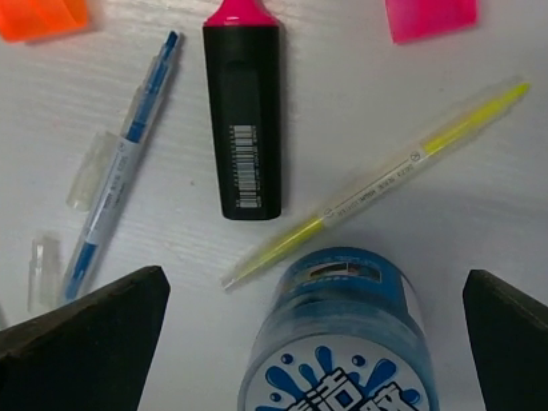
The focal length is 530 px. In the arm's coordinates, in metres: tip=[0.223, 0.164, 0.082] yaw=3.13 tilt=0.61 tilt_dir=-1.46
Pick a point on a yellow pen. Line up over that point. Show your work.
Yellow pen: at (476, 115)
Going straight down, the gripper lands at: (333, 220)
Offset right in the image: about 0.055 m
Offset up in the image: about 0.043 m
Image right, in the arm's axes = (cos(yaw), sin(yaw)) = (cos(3.13), sin(3.13)) = (-1.000, 0.012)
Image up, in the arm's axes = (-sin(yaw), cos(yaw)) = (-0.012, -1.000)
Move = offset right * image right + offset up * image up = 0.055 * (-1.000, 0.012) + 0.043 * (-0.012, -1.000) = (-0.056, -0.042) m
New position = tip + move = (0.223, 0.164) + (-0.056, -0.042) = (0.167, 0.122) m
Distance to move = sqrt((-0.056)^2 + (-0.042)^2) = 0.070 m
Lined up to begin with (within 0.02 m)? 0.070 >= 0.02, so no
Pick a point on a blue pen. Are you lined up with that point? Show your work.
Blue pen: at (100, 224)
Going straight down, the gripper lands at: (333, 220)
Offset right in the image: about -0.098 m
Offset up in the image: about -0.003 m
Image right, in the arm's axes = (cos(yaw), sin(yaw)) = (cos(3.13), sin(3.13)) = (-1.000, 0.012)
Image up, in the arm's axes = (-sin(yaw), cos(yaw)) = (-0.012, -1.000)
Move = offset right * image right + offset up * image up = -0.098 * (-1.000, 0.012) + (-0.003) * (-0.012, -1.000) = (0.098, 0.002) m
New position = tip + move = (0.223, 0.164) + (0.098, 0.002) = (0.321, 0.166) m
Distance to move = sqrt(0.098^2 + 0.002^2) = 0.098 m
Lined up (within 0.02 m)? 0.098 >= 0.02, so no
